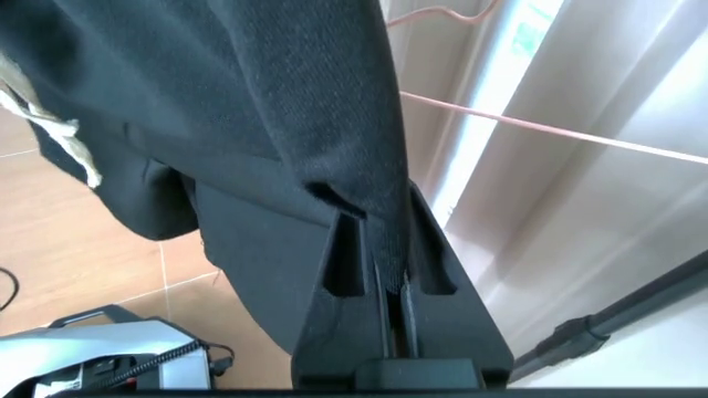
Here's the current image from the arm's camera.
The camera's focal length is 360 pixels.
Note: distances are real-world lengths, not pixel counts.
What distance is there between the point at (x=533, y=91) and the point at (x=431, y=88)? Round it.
Around 0.35 metres

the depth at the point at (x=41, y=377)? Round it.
Around 0.79 metres

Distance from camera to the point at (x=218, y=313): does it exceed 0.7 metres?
Yes

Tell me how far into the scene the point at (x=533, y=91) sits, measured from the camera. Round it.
Around 0.53 metres

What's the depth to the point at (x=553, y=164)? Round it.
Around 0.61 metres

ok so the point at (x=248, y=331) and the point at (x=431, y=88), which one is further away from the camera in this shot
The point at (x=248, y=331)

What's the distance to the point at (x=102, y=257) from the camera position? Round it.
Around 1.20 metres

